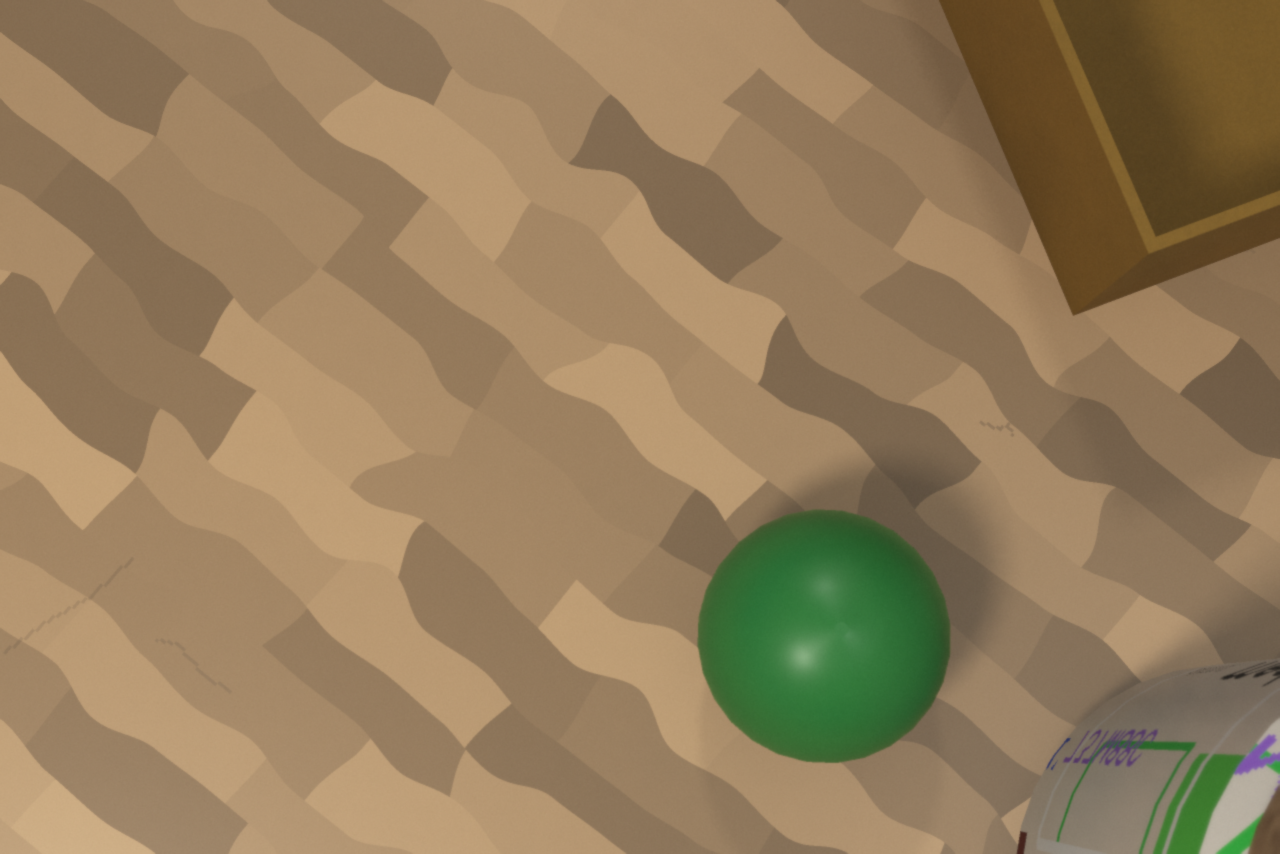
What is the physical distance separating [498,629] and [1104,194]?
4.77 inches

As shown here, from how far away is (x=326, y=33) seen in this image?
33.3cm

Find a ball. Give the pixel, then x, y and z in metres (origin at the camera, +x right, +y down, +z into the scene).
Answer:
(824,636), at (0.027, 0.031, 0.280)

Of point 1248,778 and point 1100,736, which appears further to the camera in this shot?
point 1100,736

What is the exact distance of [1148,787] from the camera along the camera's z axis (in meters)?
0.254

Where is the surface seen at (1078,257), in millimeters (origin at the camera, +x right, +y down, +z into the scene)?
(73, -28, 317)

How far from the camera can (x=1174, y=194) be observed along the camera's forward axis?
33.1 cm

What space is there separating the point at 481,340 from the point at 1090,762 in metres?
0.122

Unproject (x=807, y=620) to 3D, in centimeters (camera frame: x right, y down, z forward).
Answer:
(2.5, 2.9, 28.1)

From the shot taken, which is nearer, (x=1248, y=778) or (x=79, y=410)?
(x=1248, y=778)

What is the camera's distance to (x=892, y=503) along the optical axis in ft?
1.062

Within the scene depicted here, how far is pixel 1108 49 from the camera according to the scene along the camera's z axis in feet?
1.099

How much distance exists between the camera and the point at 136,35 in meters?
0.332

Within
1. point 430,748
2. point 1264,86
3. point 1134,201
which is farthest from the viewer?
point 1264,86

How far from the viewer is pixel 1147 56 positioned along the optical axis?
0.335 meters

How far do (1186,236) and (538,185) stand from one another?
110 mm

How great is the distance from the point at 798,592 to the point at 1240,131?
0.123 m

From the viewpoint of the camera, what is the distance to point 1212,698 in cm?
26.1
